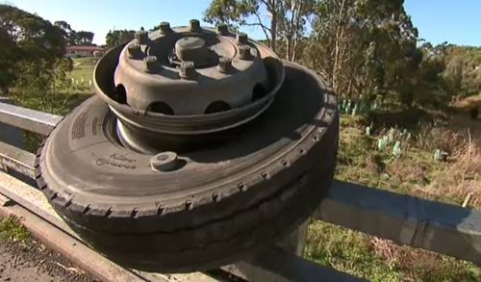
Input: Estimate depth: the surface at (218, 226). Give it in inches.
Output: 77.9 inches
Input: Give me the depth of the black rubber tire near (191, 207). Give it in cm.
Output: 197.2 centimeters
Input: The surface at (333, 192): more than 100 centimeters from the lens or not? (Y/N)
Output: Y
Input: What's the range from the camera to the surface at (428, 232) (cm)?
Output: 199.5 centimeters
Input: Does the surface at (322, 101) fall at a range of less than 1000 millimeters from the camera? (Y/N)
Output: N
